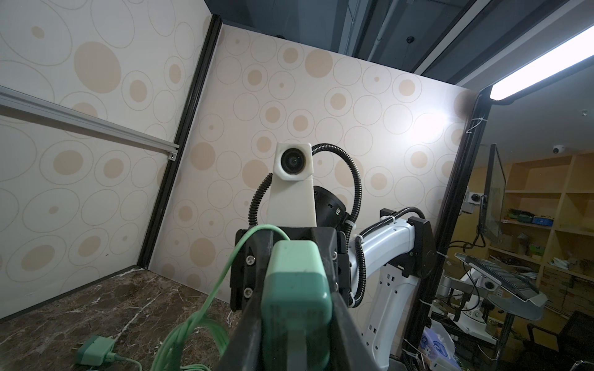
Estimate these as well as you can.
What's the z-distance of point x=334, y=125 from the camera? No need to be exact. Answer: 78 cm
What's the z-distance of point x=210, y=78 from the camera? No need to be exact. Answer: 82 cm
What's the z-distance of point x=148, y=281 from the camera? No need to be exact. Answer: 69 cm
What's the z-distance of point x=532, y=64 from the camera? No need to be exact. Answer: 54 cm
What's the z-distance of point x=235, y=108 from the camera? No need to be exact. Answer: 81 cm
What's the z-distance of point x=275, y=198 from the camera? No need to be exact. Answer: 20 cm
